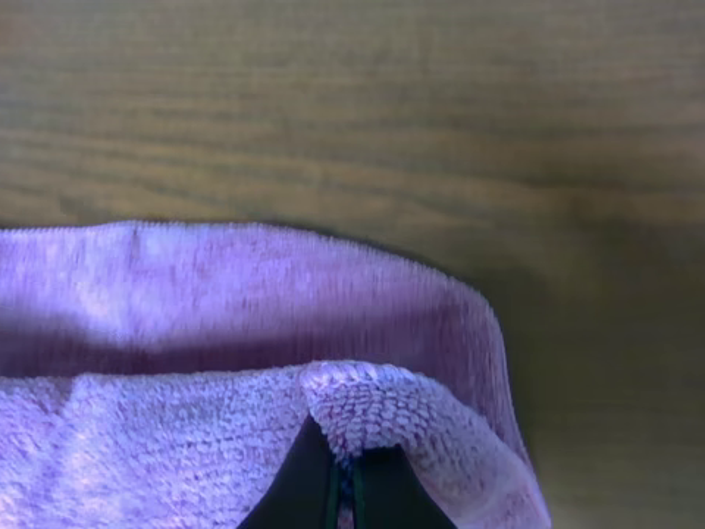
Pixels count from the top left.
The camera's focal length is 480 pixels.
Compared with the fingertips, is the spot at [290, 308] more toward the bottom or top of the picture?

The spot at [290, 308] is nearer the top of the picture than the fingertips.

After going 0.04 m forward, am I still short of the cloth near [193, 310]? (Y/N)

Y.

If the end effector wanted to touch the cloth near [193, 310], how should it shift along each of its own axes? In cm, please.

Go 6.3 cm to the left, 3.4 cm down and 10.7 cm forward.

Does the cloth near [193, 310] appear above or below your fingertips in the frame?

The cloth near [193, 310] appears above the fingertips in the frame.

